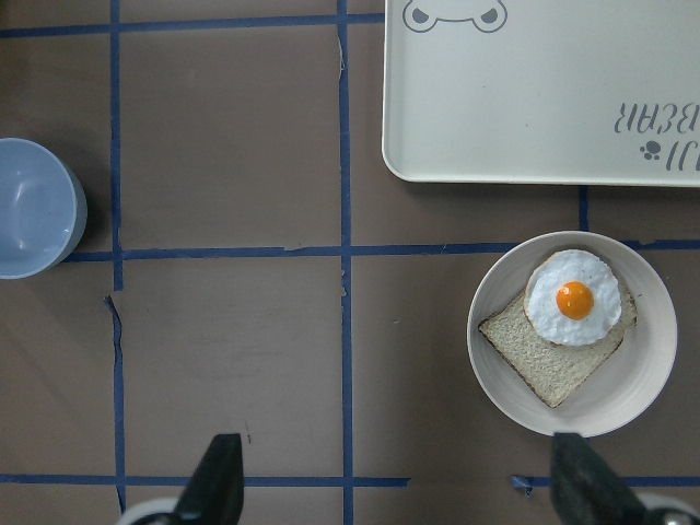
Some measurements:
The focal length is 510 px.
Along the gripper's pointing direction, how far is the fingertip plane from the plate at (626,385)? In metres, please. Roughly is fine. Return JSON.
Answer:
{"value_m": 0.33}
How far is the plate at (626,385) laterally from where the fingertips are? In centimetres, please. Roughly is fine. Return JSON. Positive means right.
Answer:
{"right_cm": 25}
